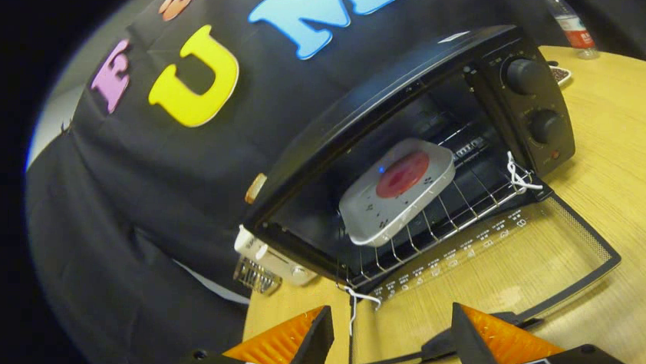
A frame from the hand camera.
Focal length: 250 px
Would pixel <372, 34> be farther from the viewpoint than the black toaster oven at <434, 80>?
yep
From where the camera sits, does pixel <218, 251> lie nearer than pixel <255, 347>?
nope
Is pixel <558, 317> less than 6 centimetres from the camera?
nope
I want to know how far pixel <558, 146> is from the camera. Give it in cm.
14.9 centimetres
From this vantage point, how far off is pixel <546, 144>, in cm?
15.0 centimetres
Range to pixel <484, 296>, in cm?
15.1 centimetres
Length of the straight line joining pixel <372, 34> and the black toaster oven at <434, 80>, in cm?
48.6 centimetres
